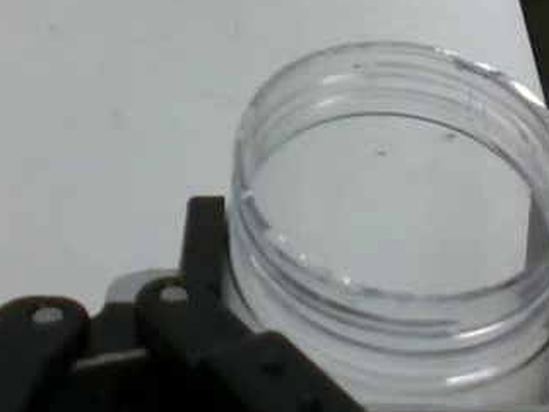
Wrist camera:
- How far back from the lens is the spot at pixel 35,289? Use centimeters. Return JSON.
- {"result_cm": 45}
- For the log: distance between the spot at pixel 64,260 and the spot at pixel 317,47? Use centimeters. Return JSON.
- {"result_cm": 20}
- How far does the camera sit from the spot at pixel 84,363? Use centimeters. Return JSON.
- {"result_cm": 14}
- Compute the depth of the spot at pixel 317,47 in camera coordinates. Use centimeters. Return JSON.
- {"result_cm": 57}
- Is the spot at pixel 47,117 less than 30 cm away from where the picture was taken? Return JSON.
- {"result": false}
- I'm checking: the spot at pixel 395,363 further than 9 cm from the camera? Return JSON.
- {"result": true}
